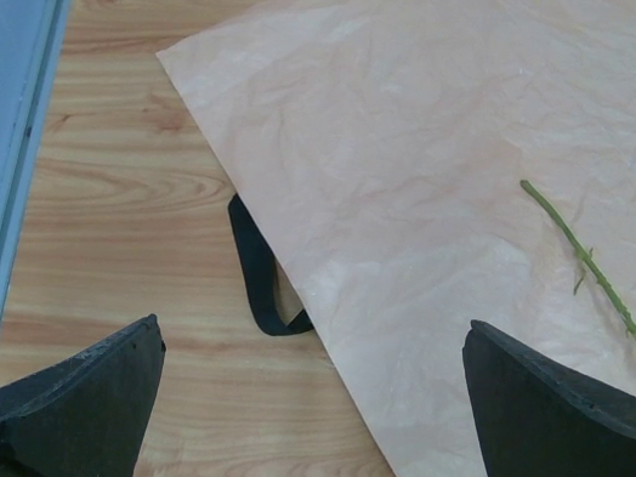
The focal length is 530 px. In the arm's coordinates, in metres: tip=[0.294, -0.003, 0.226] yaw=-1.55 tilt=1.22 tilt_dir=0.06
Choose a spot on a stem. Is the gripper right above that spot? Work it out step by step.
Stem: at (635, 330)
Going straight down, the gripper lands at: (341, 399)
Error right in the image ≈ 0.196 m
Error up in the image ≈ 0.044 m
Image right, in the arm's axes = (cos(yaw), sin(yaw)) = (cos(-1.55), sin(-1.55)) = (0.021, -1.000)
Image up, in the arm's axes = (-sin(yaw), cos(yaw)) = (1.000, 0.021)
Move = error right × image right + error up × image up = 0.196 × (0.021, -1.000) + 0.044 × (1.000, 0.021) = (0.048, -0.195) m
New position = tip + move = (0.294, -0.003) + (0.048, -0.195) = (0.342, -0.198) m
Distance to move = √(0.048² + (-0.195)²) = 0.201 m
Lined up (within 0.02 m)? 0.201 ≥ 0.02, so no
